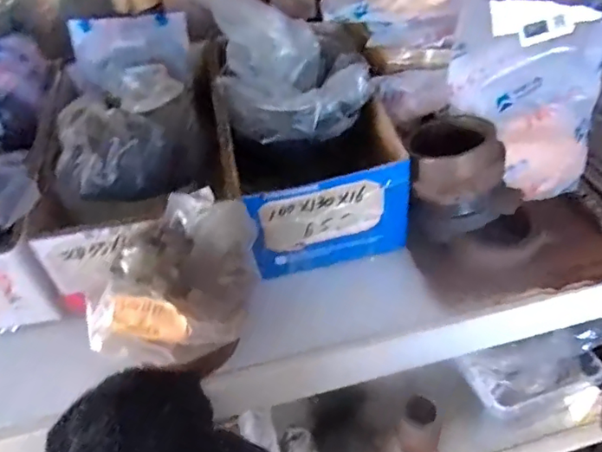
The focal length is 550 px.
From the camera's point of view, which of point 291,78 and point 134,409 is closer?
point 134,409

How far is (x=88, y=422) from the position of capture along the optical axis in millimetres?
364

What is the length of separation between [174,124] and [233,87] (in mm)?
62

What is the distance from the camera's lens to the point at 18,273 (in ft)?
1.367

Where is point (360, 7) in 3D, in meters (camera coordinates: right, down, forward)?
(0.052, -0.191, 0.476)

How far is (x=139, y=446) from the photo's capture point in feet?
1.203

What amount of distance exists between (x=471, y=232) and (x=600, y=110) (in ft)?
0.888

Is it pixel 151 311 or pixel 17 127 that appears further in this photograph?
pixel 17 127

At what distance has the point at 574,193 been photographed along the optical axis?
505 mm

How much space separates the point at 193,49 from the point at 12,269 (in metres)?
0.292

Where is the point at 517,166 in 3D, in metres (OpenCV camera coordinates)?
(0.198, -0.054, 0.491)

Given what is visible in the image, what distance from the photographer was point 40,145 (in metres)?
0.479

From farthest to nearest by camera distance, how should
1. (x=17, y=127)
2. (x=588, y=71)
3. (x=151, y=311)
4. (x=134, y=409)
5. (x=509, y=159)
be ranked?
(x=17, y=127) > (x=509, y=159) > (x=588, y=71) > (x=134, y=409) > (x=151, y=311)

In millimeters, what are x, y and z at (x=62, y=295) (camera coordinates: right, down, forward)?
(-196, 58, 460)

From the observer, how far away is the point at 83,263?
42.7 centimetres

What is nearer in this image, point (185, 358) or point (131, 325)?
point (131, 325)

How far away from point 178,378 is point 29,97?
0.319 m

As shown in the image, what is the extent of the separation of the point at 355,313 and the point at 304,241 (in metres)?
0.091

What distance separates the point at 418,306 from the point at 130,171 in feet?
0.863

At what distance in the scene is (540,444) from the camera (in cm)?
74.0

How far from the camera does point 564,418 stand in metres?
0.729

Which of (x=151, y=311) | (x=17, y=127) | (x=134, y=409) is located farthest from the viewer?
(x=17, y=127)

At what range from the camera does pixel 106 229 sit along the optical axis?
40.9cm
